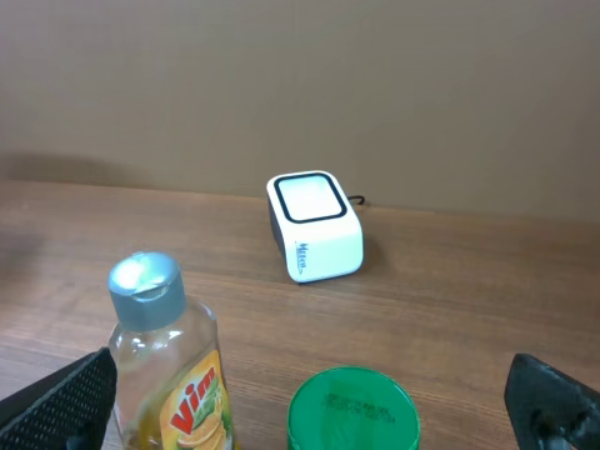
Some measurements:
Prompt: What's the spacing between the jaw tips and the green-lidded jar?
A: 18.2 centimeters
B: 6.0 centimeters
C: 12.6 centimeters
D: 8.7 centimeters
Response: C

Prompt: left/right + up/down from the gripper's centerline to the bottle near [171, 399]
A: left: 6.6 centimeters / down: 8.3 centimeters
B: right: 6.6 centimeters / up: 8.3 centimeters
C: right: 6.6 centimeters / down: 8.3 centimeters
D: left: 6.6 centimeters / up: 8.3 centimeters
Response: A

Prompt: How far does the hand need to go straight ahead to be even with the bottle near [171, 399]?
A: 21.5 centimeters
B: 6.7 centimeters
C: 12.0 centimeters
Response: B

